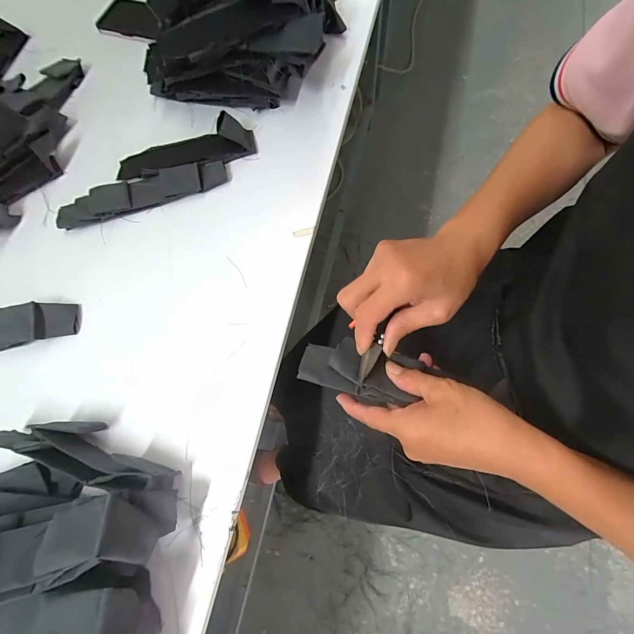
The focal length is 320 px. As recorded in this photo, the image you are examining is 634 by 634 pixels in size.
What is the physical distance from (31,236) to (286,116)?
411 millimetres

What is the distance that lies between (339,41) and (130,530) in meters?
0.694

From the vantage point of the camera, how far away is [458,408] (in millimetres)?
219

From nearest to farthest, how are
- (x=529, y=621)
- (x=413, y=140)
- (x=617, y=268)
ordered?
(x=617, y=268), (x=529, y=621), (x=413, y=140)

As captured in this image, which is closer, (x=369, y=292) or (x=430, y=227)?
(x=369, y=292)

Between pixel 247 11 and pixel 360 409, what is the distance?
1.649 ft

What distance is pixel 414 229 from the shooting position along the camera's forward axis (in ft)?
4.152

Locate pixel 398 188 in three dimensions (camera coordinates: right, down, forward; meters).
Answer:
(0.332, -0.526, 1.312)

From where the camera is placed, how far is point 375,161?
130.9 centimetres

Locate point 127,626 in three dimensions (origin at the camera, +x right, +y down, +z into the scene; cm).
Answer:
(-15.3, 24.9, 25.9)

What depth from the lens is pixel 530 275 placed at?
28.8cm

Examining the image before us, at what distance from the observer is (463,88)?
1.416 m

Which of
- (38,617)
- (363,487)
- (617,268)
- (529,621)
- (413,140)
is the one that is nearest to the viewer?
(617,268)

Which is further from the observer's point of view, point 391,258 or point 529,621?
point 529,621

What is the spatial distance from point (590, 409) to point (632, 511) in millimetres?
59

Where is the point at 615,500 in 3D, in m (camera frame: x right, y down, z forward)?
(0.178, 0.109, 0.191)

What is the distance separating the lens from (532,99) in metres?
1.431

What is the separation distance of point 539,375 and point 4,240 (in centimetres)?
68.5

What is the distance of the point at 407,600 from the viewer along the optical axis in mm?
921

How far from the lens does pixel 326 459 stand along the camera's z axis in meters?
0.471

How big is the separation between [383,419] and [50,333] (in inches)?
16.09

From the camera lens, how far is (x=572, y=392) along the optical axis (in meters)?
0.231

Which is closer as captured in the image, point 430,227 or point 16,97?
point 16,97
